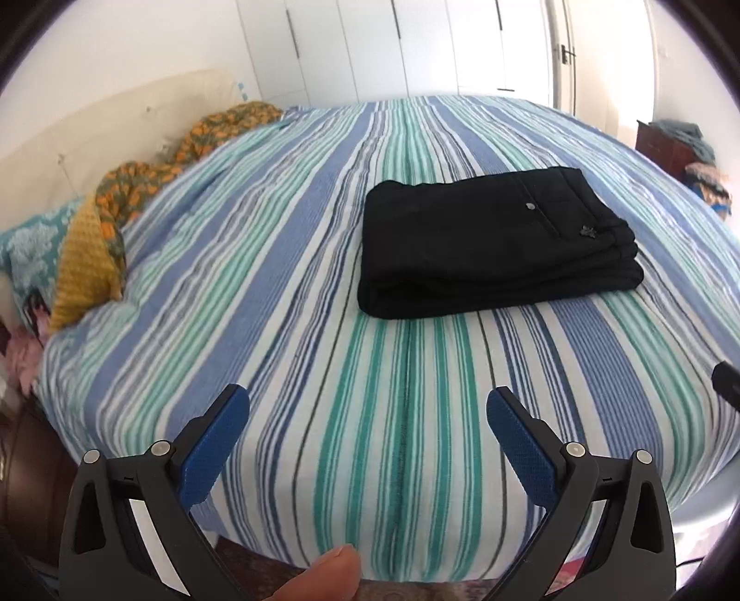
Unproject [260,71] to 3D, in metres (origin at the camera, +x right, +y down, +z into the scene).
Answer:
(-0.887, -1.972, 1.657)

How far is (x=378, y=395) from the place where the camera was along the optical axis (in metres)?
0.190

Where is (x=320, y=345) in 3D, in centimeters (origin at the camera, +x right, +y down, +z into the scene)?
(-3.8, 3.2, 23.4)

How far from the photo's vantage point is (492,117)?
765 mm

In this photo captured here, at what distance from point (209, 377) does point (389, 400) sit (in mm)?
159

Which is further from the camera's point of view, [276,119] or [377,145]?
[276,119]

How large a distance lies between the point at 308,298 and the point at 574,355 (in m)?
0.251

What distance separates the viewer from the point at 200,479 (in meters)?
0.061

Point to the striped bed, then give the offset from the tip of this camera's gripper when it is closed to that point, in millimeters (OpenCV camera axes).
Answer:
(278,287), offset (-98, -56, 176)

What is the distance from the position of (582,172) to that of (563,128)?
512 millimetres

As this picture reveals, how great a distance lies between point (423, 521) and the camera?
12.5 centimetres

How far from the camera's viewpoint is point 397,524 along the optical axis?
0.127 m

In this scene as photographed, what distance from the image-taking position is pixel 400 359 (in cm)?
21.3

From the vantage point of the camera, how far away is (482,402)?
17.4 centimetres

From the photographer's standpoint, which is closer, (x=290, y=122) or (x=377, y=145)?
(x=377, y=145)

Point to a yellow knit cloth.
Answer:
(83, 268)

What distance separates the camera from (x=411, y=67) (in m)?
1.593

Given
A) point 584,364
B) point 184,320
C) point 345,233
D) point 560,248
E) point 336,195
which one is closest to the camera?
point 584,364

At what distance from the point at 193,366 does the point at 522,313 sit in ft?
1.029

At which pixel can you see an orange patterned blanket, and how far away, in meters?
(153, 176), 0.582 meters
